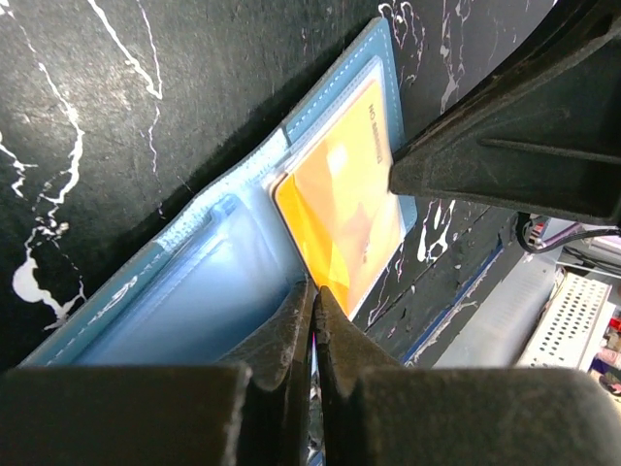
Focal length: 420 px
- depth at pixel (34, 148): 8 centimeters.
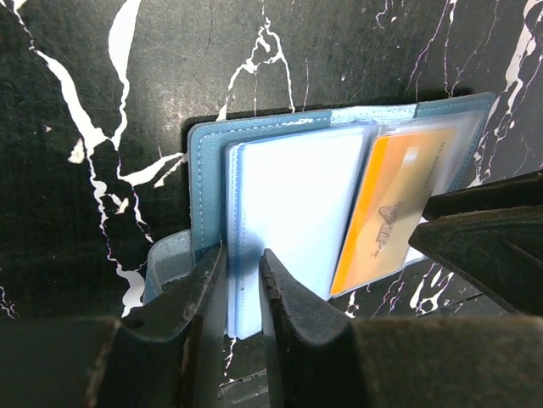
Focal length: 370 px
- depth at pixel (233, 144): 13 centimeters.
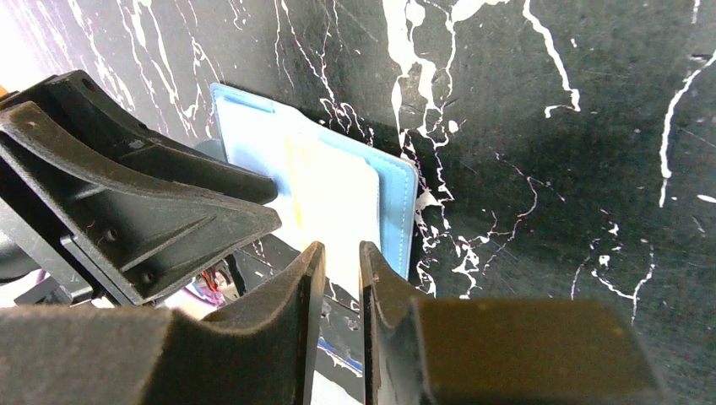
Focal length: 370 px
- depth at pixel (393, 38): 14 centimeters.
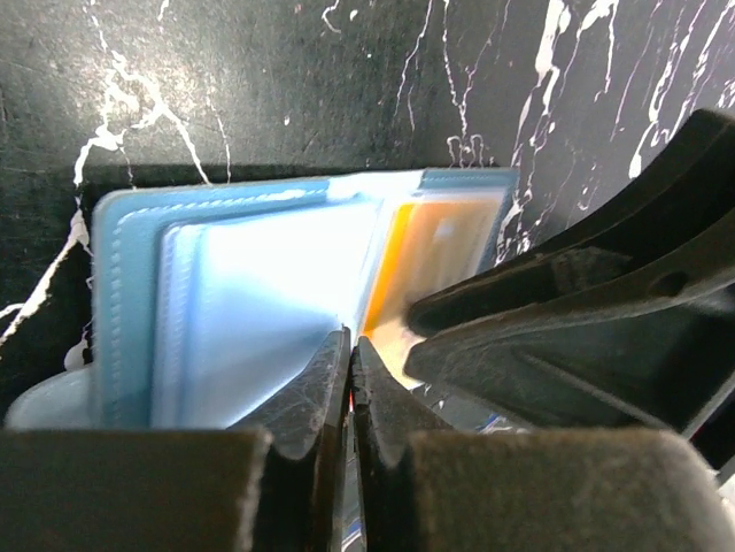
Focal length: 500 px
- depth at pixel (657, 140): 31 centimeters.
